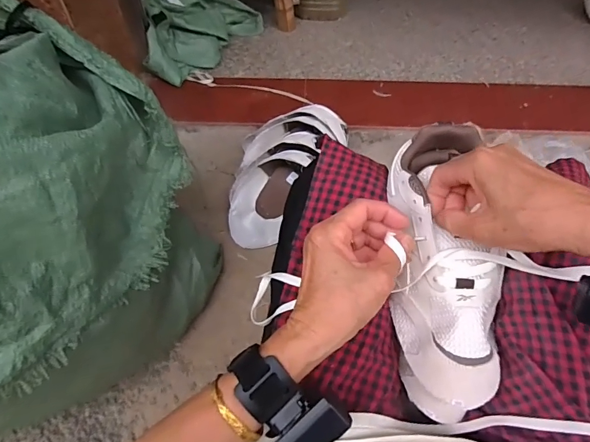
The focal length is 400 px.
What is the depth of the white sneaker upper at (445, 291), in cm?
37.6
